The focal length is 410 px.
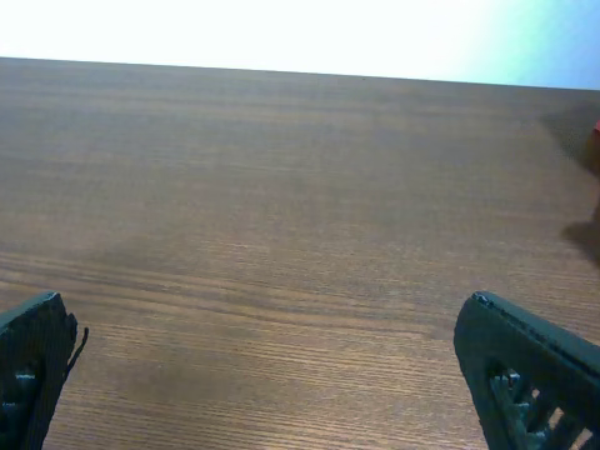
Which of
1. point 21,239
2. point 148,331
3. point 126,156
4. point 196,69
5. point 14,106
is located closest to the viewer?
point 148,331

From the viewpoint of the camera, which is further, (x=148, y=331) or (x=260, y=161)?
(x=260, y=161)

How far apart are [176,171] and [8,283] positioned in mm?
177

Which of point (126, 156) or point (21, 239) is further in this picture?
point (126, 156)

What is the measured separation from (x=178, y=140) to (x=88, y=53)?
0.280 metres

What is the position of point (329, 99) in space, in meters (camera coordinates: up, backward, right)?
(0.164, -0.533, 0.037)

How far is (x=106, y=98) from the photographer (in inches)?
19.71

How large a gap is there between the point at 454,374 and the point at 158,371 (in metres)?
0.186

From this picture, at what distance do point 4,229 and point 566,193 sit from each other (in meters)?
0.519

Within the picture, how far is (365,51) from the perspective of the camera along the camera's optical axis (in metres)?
0.577

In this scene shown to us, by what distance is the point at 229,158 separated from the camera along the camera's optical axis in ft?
1.378

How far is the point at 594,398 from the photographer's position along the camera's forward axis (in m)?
0.065

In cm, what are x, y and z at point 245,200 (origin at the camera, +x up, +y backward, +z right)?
(2.3, -37.2, -5.1)

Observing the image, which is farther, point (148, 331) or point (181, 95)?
point (181, 95)

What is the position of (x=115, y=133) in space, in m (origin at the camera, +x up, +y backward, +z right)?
(0.104, -0.442, -0.209)

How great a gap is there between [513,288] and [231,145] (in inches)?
11.63

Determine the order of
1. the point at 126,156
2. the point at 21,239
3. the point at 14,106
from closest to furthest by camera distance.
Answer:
the point at 21,239 → the point at 126,156 → the point at 14,106

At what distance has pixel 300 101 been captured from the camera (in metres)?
0.523

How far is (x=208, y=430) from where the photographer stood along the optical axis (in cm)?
22.3

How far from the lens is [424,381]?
25.8 cm

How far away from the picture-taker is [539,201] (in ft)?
1.322

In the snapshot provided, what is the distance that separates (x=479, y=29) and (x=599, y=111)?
0.186 metres

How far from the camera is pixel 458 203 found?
39.2 centimetres
